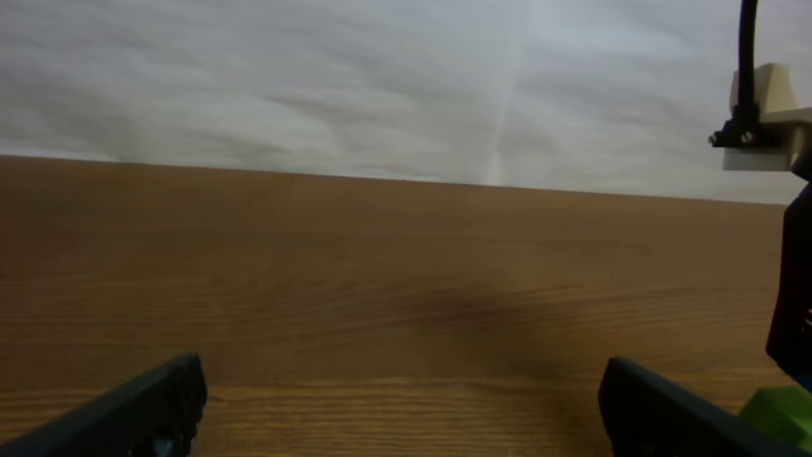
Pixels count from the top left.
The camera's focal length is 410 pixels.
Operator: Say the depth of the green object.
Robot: 208 mm
